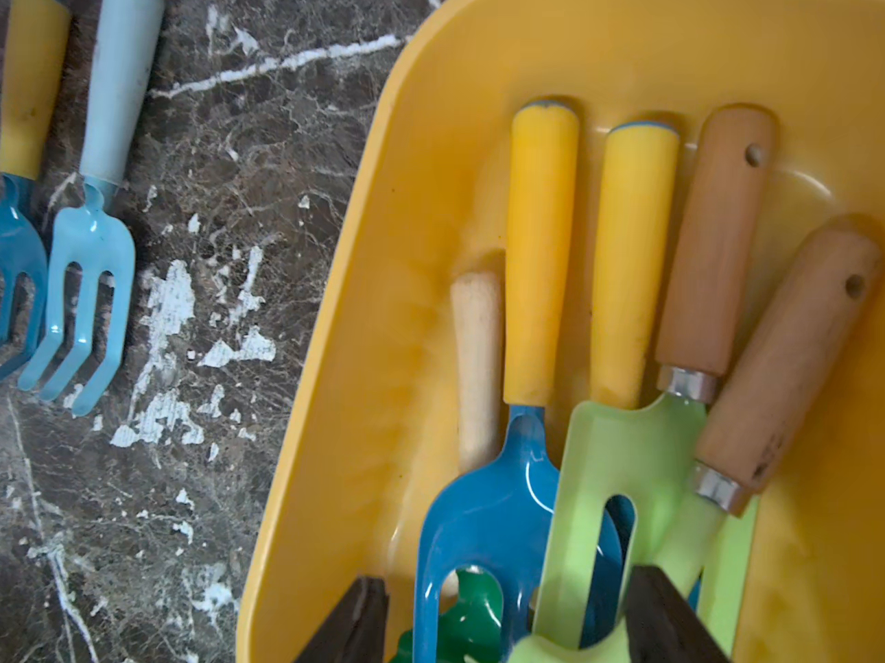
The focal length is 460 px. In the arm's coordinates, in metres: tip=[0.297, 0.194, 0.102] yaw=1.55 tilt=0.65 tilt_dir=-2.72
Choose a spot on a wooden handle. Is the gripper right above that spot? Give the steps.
Wooden handle: at (738, 138)
Spot straight below the gripper: (563, 533)
Error right in the picture ≈ 0.056 m
Error up in the picture ≈ 0.116 m
Picture right, in the arm's axes = (cos(yaw), sin(yaw)) = (cos(1.55), sin(1.55)) = (0.021, 1.000)
Picture up, in the arm's axes = (-sin(yaw), cos(yaw)) = (-1.000, 0.021)
Move = error right × picture right + error up × picture up = 0.056 × (0.021, 1.000) + 0.116 × (-1.000, 0.021) = (-0.115, 0.058) m
Target = tip + move = (0.297, 0.194) + (-0.115, 0.058) = (0.182, 0.252) m
Distance to move = √((-0.115)² + 0.058²) = 0.129 m
Lined up (within 0.02 m)? 0.129 ≥ 0.02, so no
